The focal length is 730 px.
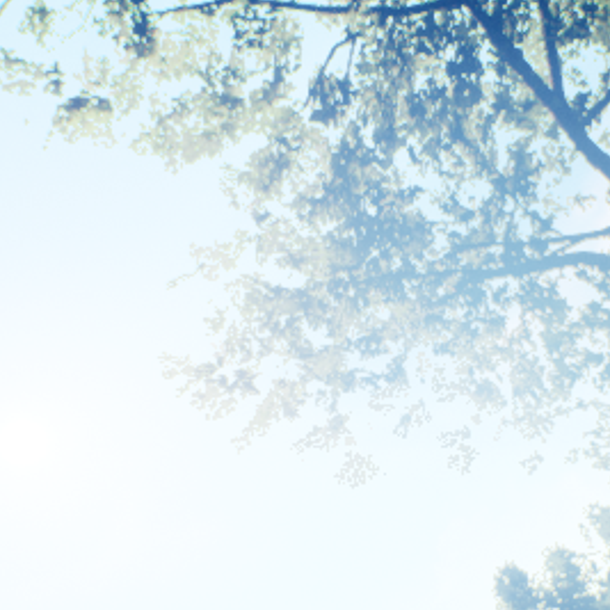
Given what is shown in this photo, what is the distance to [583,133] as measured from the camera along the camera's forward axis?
53.3 ft

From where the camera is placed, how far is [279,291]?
1881 cm

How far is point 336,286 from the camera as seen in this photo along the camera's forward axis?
53.2ft

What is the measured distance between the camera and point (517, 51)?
1694 cm

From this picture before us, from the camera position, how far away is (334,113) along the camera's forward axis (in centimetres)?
1706

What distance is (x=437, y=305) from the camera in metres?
22.4

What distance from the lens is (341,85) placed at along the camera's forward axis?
16268 millimetres

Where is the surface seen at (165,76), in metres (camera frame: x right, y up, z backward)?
(-2.55, 4.24, -15.95)

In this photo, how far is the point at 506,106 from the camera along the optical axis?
17.4m

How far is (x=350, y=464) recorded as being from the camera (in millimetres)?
19022
